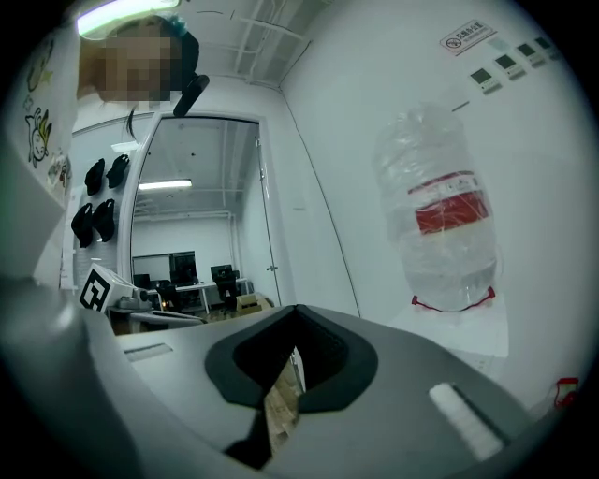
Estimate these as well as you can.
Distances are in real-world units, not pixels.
Q: distance between the point at (219, 243) and the point at (245, 145)? A rough figure will do. Reply in plain English. Roughly 2.9 m in a straight line.
Q: distance between the point at (185, 312) and the point at (241, 285)? A rough figure will do. Reply in plain English. Roughly 1.7 m in a straight line.
Q: distance between the point at (187, 299) and the point at (311, 147)? A rough figure will do. Reply in plain English. Roughly 4.5 m in a straight line.
Is the point at (187, 299) more distant from the camera than 6.4 m? No.
what is distance of the point at (299, 172) to the camera
A rough figure will do. Reply in plain English. Depth: 1.1 m.
Work out whether the point at (311, 147) or the point at (241, 285) is the more distant one. Reply in plain English. The point at (241, 285) is more distant.
